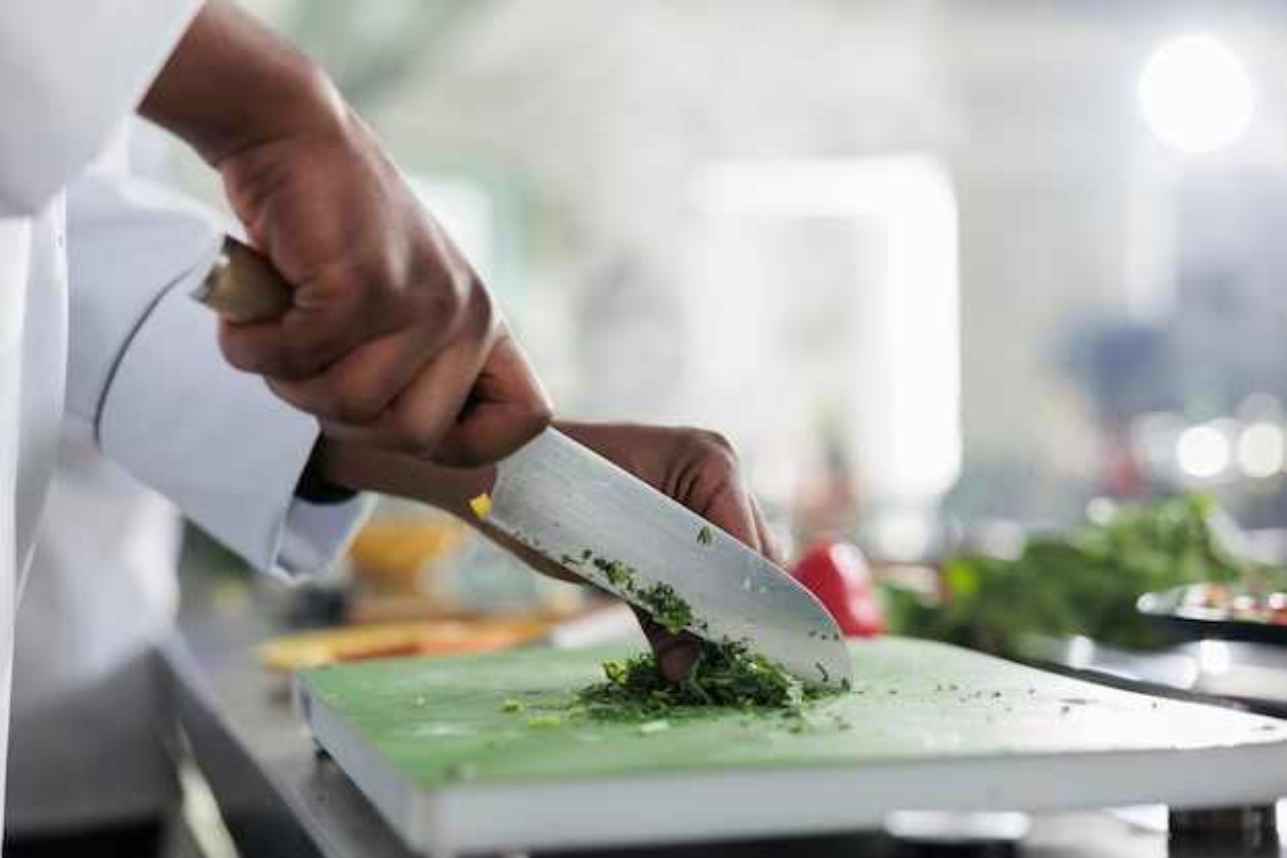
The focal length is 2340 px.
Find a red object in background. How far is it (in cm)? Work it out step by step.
Pixel: (841, 585)
Edge pixels: (811, 544), (878, 634)
Span in the image = √((878 - 811)² + (634 - 544)²) = 112 px
Physical span ≈ 6.5 cm
Distance from the camera = focal length × physical span / span in the image = 2340 × 6.5 / 112 = 135.8 cm
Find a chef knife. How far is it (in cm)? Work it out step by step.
Pixel: (611, 523)
Edge pixels: (210, 270), (846, 671)
Span in the image = √((846 - 210)² + (671 - 270)²) = 752 px
Physical span ≈ 30.8 cm
Distance from the camera = focal length × physical span / span in the image = 2340 × 30.8 / 752 = 95.8 cm
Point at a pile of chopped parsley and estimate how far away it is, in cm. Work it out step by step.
Pixel: (695, 688)
Edge pixels: (576, 694), (800, 682)
Span in the image = √((800 - 576)² + (694 - 682)²) = 224 px
Physical span ≈ 9.2 cm
Distance from the camera = focal length × physical span / span in the image = 2340 × 9.2 / 224 = 96.1 cm
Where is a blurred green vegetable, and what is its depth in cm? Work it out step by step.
Pixel: (1080, 579)
Edge pixels: (891, 624), (1240, 538)
Span in the image = √((1240 - 891)² + (624 - 538)²) = 359 px
Physical span ≈ 20.3 cm
Distance from the camera = focal length × physical span / span in the image = 2340 × 20.3 / 359 = 132.3 cm
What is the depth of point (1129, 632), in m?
1.292
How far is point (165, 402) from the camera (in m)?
1.245
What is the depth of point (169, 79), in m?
0.832
